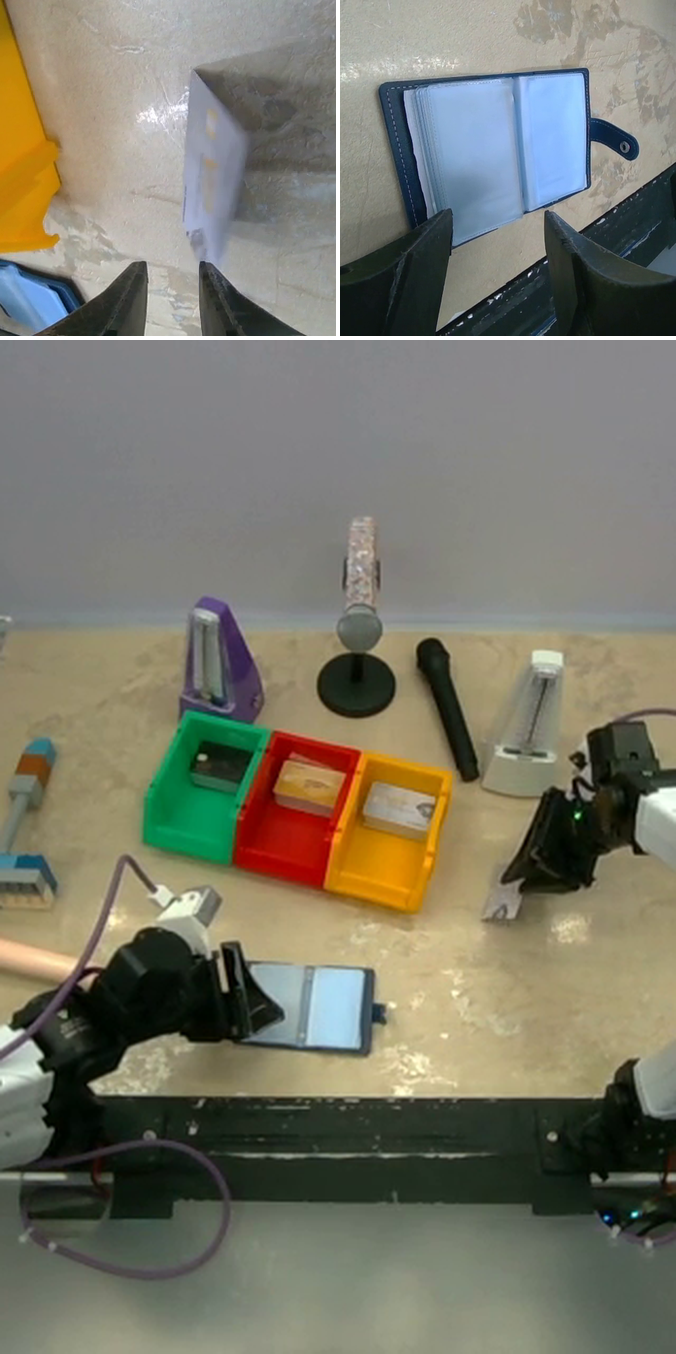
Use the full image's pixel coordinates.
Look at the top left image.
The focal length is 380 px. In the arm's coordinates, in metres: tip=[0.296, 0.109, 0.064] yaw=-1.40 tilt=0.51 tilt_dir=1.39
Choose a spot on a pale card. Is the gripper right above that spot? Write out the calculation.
Pale card: at (210, 174)
Going straight down, the gripper lands at: (221, 199)
Offset right in the picture ≈ -0.006 m
Offset up in the picture ≈ 0.012 m
Picture right, in the arm's axes = (cos(yaw), sin(yaw)) = (cos(-1.40), sin(-1.40)) = (0.170, -0.985)
Picture up, in the arm's axes = (-sin(yaw), cos(yaw)) = (0.985, 0.170)
Move = offset right * picture right + offset up * picture up = -0.006 * (0.170, -0.985) + 0.012 * (0.985, 0.170) = (0.011, 0.008) m
Target = tip + move = (0.296, 0.109) + (0.011, 0.008) = (0.307, 0.117) m
Distance to move = sqrt(0.011^2 + 0.008^2) = 0.014 m
Lined up (within 0.02 m)? 0.014 < 0.02, so yes
